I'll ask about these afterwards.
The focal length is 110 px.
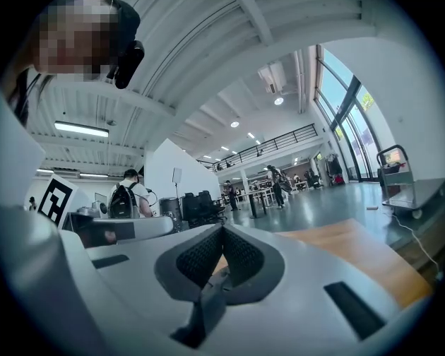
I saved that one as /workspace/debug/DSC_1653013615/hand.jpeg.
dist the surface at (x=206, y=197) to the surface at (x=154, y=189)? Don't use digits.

One hundred eighty-six centimetres.

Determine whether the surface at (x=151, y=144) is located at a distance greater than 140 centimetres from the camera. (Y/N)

Y.

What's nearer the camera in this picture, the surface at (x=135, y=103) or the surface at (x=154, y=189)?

The surface at (x=135, y=103).

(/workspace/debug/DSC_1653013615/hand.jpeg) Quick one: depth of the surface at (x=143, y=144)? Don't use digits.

Two hundred seventy-six centimetres.

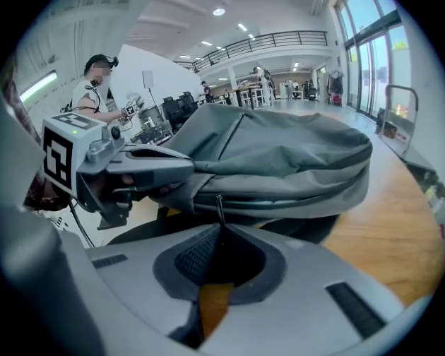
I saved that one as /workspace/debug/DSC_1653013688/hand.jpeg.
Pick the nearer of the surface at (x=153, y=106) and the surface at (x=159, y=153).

The surface at (x=159, y=153).

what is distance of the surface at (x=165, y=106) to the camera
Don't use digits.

Two hundred sixty-three centimetres.

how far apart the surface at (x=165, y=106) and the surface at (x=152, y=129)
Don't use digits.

Two hundred fifteen centimetres.

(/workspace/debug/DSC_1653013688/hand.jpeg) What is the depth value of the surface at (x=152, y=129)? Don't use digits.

One hundred twenty-five centimetres.

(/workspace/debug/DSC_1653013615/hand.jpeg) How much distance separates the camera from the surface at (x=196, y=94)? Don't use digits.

One hundred fifty-two centimetres.

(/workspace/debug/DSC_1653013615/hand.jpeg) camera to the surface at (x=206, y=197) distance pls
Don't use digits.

Three hundred ninety-nine centimetres.

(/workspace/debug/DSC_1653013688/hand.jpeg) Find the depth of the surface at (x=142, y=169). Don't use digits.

Ten centimetres.

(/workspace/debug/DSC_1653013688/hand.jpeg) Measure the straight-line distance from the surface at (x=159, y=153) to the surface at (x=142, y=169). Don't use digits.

Five centimetres.

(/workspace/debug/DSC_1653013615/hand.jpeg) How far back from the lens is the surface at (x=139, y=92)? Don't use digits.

One hundred twenty-four centimetres.

